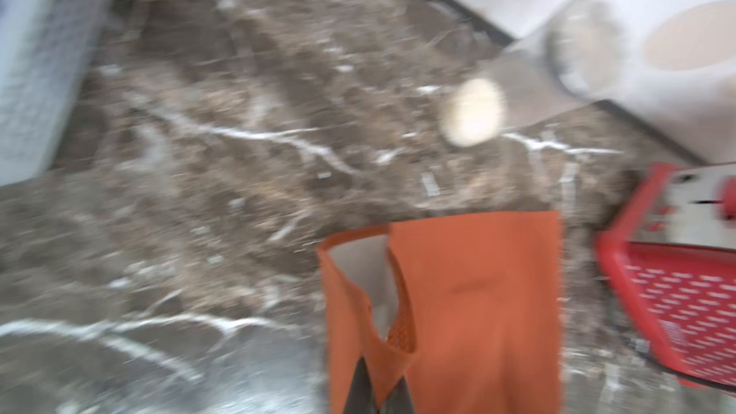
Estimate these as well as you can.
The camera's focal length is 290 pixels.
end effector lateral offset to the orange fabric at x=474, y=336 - right: 112 millimeters
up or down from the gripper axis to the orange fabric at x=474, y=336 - down
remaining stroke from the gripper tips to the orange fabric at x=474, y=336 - 173 millimeters
